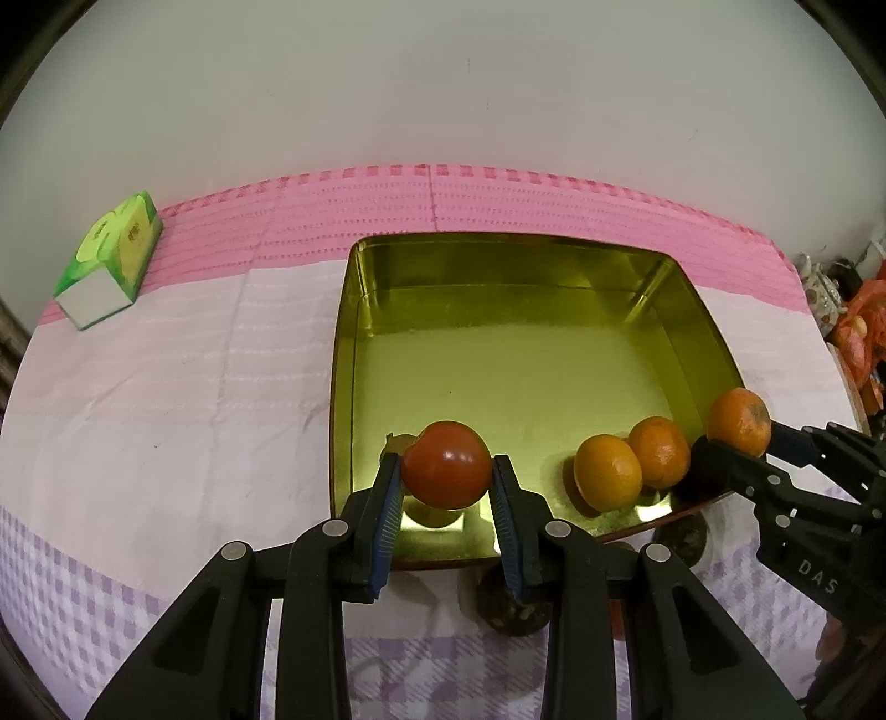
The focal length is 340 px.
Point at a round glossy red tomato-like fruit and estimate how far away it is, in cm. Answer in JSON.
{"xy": [447, 466], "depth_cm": 10.5}
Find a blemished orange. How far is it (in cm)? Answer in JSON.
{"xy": [657, 441], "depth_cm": 15.3}
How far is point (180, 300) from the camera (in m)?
0.224
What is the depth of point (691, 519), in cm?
14.5
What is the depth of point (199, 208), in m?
0.291
